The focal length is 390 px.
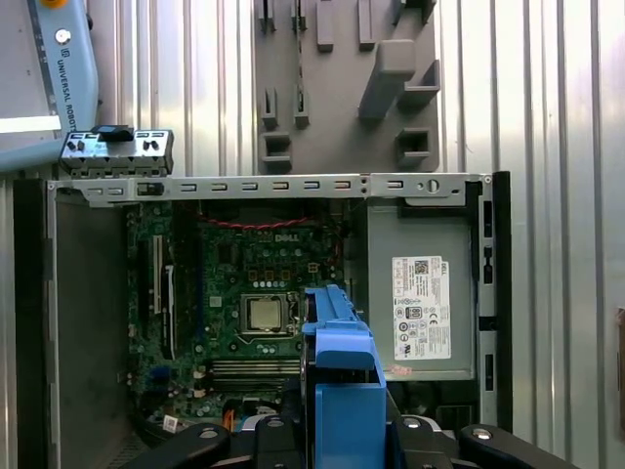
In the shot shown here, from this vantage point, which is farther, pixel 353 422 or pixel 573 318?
pixel 573 318

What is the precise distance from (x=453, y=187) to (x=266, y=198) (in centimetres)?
13.4

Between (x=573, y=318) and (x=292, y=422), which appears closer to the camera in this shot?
(x=292, y=422)

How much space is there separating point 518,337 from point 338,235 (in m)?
0.243

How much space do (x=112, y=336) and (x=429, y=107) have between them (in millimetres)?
430

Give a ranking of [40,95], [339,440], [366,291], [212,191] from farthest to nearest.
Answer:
[40,95]
[366,291]
[212,191]
[339,440]

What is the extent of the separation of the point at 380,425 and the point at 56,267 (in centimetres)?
27.0

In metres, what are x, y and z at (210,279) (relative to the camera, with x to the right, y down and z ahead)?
(-0.114, 0.045, 0.430)

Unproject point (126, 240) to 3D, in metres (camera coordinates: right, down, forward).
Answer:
(-0.209, 0.002, 0.431)

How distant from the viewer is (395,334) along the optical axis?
0.289m

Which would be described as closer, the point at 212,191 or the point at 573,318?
the point at 212,191

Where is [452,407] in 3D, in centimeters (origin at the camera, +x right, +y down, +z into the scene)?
(10.7, 12.9, 29.2)

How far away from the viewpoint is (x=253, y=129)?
0.446 metres

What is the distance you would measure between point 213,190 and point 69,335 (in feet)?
0.549

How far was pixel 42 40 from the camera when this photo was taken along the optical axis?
1.371ft

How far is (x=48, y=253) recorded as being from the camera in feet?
0.918

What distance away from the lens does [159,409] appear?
0.426m

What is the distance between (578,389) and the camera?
0.447 metres

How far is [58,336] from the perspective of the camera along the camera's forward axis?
281 millimetres

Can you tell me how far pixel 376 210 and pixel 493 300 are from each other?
10.7 cm

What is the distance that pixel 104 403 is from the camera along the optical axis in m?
0.384

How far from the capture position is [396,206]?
0.948 feet

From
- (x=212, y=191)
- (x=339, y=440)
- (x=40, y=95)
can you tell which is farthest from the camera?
(x=40, y=95)
